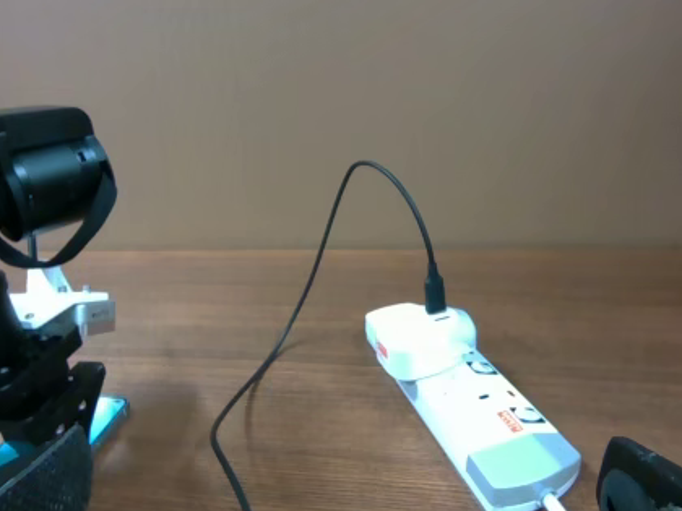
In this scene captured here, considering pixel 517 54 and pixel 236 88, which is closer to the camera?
pixel 517 54

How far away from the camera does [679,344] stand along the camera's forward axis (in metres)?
0.421

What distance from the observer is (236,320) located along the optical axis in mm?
512

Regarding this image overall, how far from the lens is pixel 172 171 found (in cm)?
64.8

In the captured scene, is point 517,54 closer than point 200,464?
No

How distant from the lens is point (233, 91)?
0.596 m

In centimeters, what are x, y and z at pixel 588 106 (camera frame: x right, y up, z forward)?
(25.9, 15.6, 54.9)

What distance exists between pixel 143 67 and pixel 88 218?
0.355 m

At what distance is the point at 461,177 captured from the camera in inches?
23.69

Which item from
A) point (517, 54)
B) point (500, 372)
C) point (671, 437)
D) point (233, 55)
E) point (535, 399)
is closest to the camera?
point (671, 437)

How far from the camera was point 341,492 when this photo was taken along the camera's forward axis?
314mm

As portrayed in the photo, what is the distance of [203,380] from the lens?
1.401 feet

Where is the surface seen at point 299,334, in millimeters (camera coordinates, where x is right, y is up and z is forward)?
(-37, -73, 479)

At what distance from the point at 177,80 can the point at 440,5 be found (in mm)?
297

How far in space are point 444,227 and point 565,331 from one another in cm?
21.6

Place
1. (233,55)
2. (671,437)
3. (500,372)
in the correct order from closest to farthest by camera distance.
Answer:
(671,437)
(500,372)
(233,55)

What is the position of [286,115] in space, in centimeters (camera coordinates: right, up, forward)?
(-6.1, 15.7, 60.0)

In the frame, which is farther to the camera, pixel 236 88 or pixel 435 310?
pixel 236 88

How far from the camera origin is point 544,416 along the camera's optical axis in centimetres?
36.1

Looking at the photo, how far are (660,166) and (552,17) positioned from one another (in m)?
0.199

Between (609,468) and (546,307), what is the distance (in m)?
0.425

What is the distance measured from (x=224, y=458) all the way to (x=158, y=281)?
30.8 centimetres

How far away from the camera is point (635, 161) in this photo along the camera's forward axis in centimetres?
56.7
